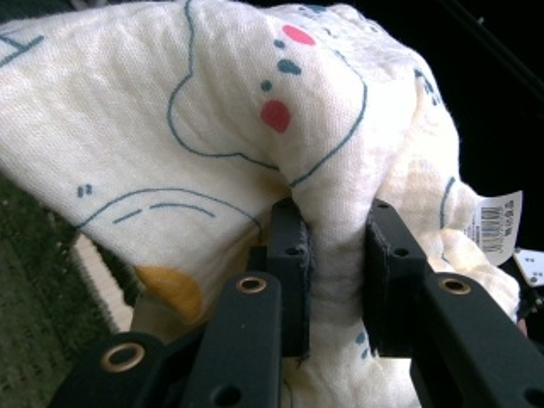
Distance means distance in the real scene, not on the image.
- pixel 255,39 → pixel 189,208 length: 45 mm
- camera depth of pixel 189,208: 99 mm
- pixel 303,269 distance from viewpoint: 77 mm
